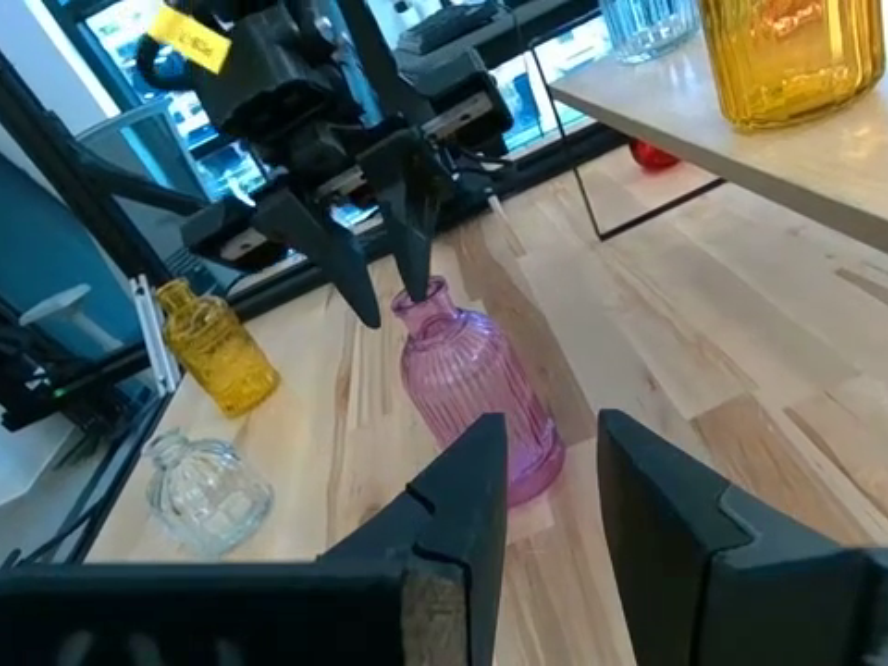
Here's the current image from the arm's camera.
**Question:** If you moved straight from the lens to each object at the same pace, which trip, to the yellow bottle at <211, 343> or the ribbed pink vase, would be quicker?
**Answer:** the ribbed pink vase

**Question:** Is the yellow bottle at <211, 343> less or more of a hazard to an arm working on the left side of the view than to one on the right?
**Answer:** more

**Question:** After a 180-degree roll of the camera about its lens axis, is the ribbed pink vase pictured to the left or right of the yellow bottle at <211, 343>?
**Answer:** left

